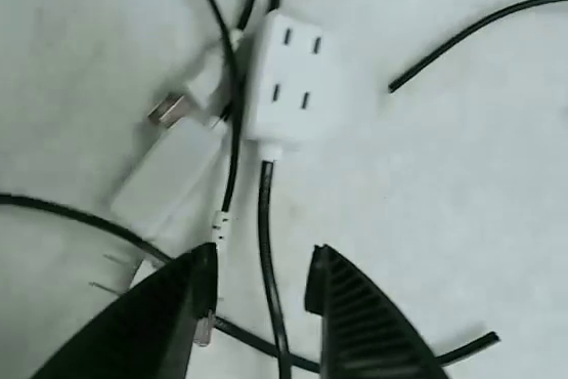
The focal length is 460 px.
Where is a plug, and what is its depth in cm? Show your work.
Location: (294, 109)
Opposite edges: (293, 18), (293, 149)
Size in the image = 149 - 18 = 131 px
Real size ≈ 4.8 cm
Distance from the camera = focal length × real size / size in the image = 460 × 4.8 / 131 = 16.9 cm
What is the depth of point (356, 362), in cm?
8.8
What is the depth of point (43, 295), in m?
0.206
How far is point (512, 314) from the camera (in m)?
0.196
